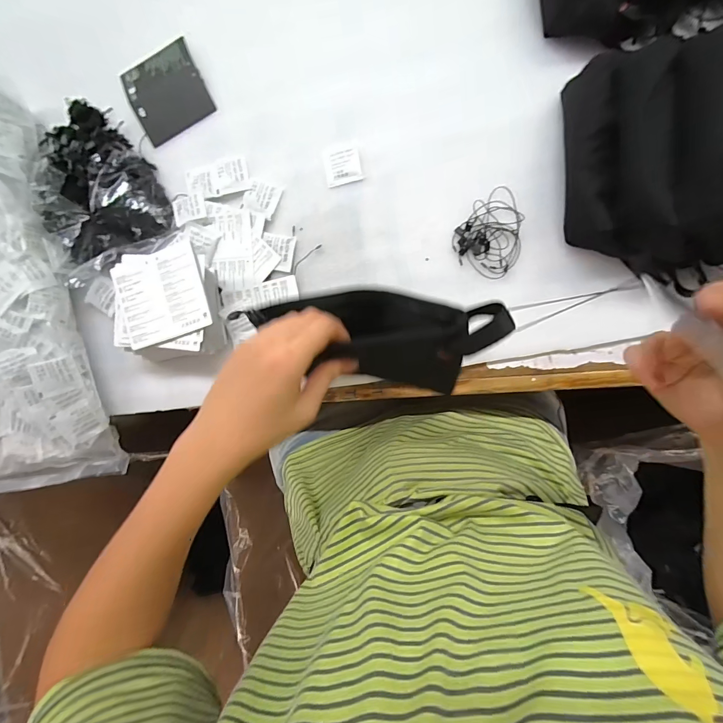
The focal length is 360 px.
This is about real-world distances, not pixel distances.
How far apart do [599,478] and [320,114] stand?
61.1cm

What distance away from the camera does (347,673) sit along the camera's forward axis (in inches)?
7.84

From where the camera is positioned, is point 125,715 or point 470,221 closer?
point 125,715

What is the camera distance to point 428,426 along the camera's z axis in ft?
1.350

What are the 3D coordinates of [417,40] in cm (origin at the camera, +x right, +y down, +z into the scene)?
(6.4, -36.7, 41.2)

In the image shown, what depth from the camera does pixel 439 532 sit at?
0.287 meters

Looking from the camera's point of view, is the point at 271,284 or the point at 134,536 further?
the point at 271,284

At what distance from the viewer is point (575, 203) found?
341 mm

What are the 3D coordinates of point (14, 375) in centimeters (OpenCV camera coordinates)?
(-37.4, 1.5, 38.9)

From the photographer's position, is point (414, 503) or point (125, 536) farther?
point (414, 503)

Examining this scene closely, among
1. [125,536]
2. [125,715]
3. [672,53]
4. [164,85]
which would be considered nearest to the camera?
[125,715]

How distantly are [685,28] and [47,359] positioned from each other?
2.429ft

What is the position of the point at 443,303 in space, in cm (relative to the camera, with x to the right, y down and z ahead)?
(5.6, -4.0, 24.9)

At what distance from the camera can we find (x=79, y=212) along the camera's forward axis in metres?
0.397

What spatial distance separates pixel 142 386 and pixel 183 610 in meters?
0.916

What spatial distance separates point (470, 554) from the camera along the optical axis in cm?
26.8

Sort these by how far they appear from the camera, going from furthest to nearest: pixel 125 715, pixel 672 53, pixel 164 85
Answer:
pixel 164 85
pixel 672 53
pixel 125 715

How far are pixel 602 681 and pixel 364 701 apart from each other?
12.1 cm

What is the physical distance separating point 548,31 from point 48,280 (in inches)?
23.44

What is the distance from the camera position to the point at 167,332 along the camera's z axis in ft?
1.283

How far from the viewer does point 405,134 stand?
401mm

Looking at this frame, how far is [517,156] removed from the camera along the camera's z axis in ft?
1.242

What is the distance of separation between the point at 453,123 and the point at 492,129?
0.140 ft
